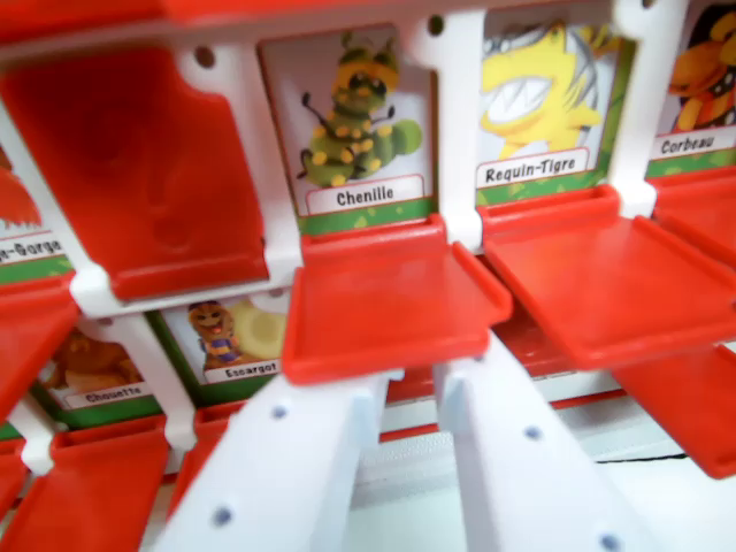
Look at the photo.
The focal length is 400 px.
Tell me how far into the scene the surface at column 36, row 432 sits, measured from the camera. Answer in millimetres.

Approx. 88 millimetres

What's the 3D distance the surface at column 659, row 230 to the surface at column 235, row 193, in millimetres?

Approx. 68 millimetres

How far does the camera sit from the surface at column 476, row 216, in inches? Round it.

Approx. 3 inches

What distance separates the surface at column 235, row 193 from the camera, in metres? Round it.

Approx. 0.06 metres

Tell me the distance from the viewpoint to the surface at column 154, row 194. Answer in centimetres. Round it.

Approx. 6 centimetres

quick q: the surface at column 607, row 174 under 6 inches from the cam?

Yes

